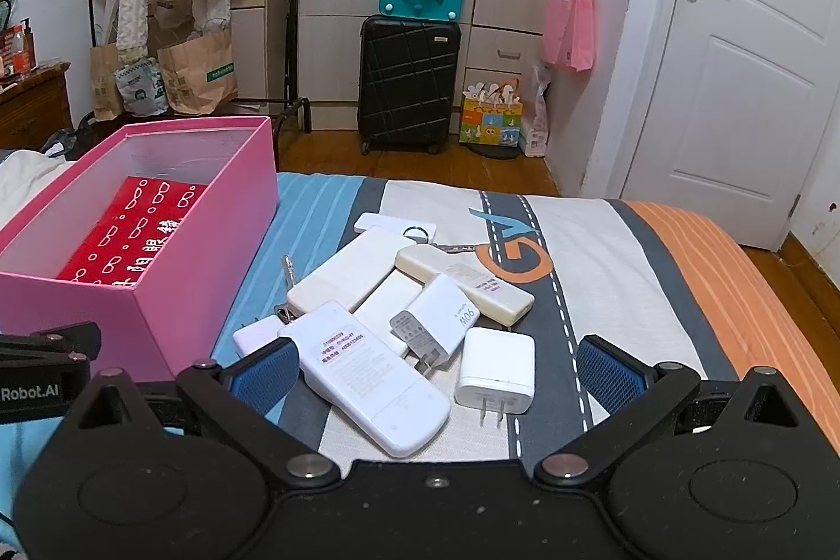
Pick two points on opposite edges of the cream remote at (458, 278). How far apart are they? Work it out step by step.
True size ≈ 12.1 cm
Endpoints: (401, 248), (524, 313)
Size in the image = sqrt((524 - 401)^2 + (313 - 248)^2) = 139 px
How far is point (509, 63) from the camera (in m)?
1.695
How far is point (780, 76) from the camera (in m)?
1.043
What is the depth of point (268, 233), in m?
0.427
